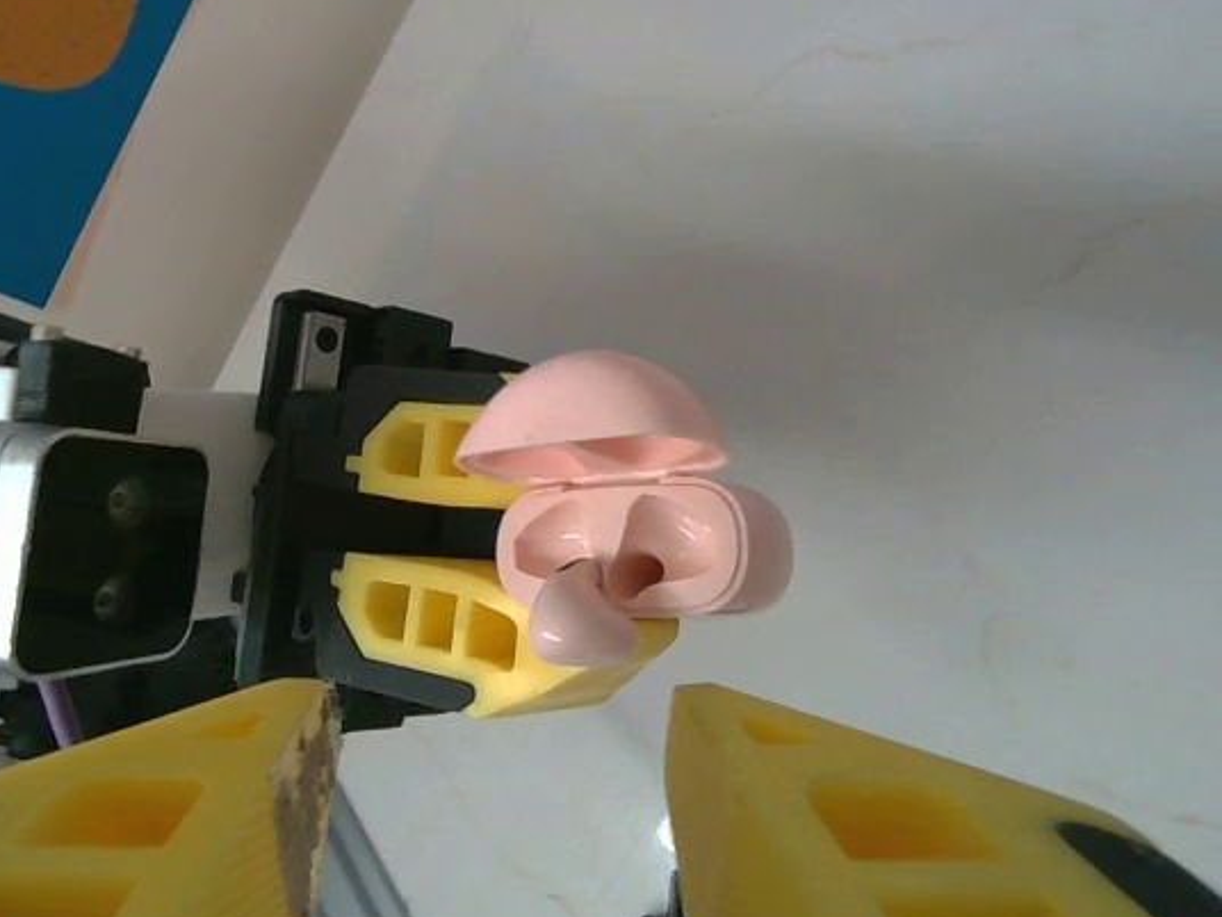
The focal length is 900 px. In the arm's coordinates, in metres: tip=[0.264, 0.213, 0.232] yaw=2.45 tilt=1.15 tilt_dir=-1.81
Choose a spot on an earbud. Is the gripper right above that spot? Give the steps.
Earbud: at (577, 614)
Going straight down, the gripper lands at: (1082, 826)
Offset right in the image ≈ -0.016 m
Offset up in the image ≈ 0.021 m
Image right, in the arm's axes = (cos(yaw), sin(yaw)) = (cos(2.45), sin(2.45)) = (-0.770, 0.638)
Image up, in the arm's axes = (-sin(yaw), cos(yaw)) = (-0.638, -0.770)
Move = offset right × image right + offset up × image up = -0.016 × (-0.770, 0.638) + 0.021 × (-0.638, -0.770) = (-0.001, -0.026) m
New position = tip + move = (0.264, 0.213) + (-0.001, -0.026) = (0.263, 0.187) m
Length of the move = √((-0.001)² + (-0.026)²) = 0.026 m
Lined up (within 0.02 m)? 0.026 ≥ 0.02, so no
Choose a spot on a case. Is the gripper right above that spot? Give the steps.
Case: at (664, 514)
Going straight down, the gripper lands at: (1082, 826)
Offset right in the image ≈ -0.005 m
Offset up in the image ≈ 0.037 m
Image right, in the arm's axes = (cos(yaw), sin(yaw)) = (cos(2.45), sin(2.45)) = (-0.770, 0.638)
Image up, in the arm's axes = (-sin(yaw), cos(yaw)) = (-0.638, -0.770)
Move = offset right × image right + offset up × image up = -0.005 × (-0.770, 0.638) + 0.037 × (-0.638, -0.770) = (-0.020, -0.032) m
New position = tip + move = (0.264, 0.213) + (-0.020, -0.032) = (0.244, 0.181) m
Length of the move = √((-0.020)² + (-0.032)²) = 0.038 m
Lined up (within 0.02 m)? 0.038 ≥ 0.02, so no
